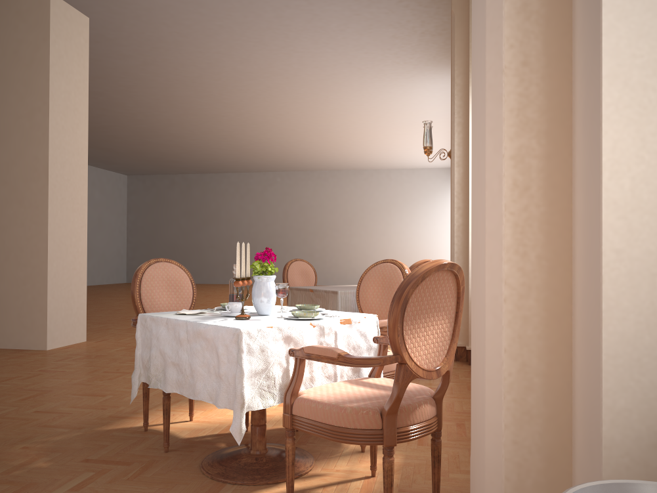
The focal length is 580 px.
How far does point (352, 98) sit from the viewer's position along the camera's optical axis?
36.6 feet

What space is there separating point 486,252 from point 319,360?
41.7 inches

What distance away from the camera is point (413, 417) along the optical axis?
199 cm

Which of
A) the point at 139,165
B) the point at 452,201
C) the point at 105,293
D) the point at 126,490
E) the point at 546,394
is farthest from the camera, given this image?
the point at 139,165

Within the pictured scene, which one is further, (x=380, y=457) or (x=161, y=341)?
(x=380, y=457)

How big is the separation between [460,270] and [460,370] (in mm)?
3052

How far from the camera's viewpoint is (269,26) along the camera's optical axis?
774 cm

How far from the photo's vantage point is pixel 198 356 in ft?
7.49

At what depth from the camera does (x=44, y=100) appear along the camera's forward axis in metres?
5.90

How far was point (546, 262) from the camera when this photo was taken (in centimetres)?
104

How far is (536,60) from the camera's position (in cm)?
105

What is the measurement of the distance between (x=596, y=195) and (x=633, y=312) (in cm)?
18

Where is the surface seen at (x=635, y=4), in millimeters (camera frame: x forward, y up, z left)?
(851, 354, -448)

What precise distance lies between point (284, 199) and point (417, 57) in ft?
39.8

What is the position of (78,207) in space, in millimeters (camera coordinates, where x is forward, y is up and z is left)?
(6358, 429, 2723)

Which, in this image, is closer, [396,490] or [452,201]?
[396,490]

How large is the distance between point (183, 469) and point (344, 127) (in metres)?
11.8

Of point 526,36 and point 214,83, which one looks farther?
point 214,83

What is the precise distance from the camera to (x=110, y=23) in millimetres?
7668

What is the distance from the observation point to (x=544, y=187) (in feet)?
3.42

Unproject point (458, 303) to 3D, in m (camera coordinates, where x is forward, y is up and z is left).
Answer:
(2.11, -0.21, -0.47)

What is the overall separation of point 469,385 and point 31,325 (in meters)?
4.35

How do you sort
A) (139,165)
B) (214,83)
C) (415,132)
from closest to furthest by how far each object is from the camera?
(214,83)
(415,132)
(139,165)
